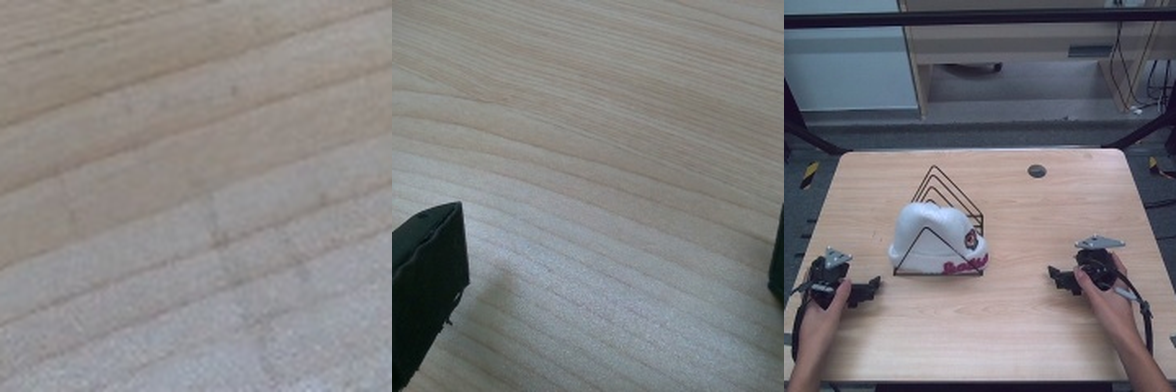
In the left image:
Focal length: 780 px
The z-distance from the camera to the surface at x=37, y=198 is 11.7 cm.
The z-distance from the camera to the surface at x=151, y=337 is 10.7 cm.
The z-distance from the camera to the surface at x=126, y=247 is 11.4 cm.
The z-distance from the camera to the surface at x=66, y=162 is 12.1 cm.
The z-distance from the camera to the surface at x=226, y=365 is 10.6 cm.
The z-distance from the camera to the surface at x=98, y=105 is 12.6 cm.
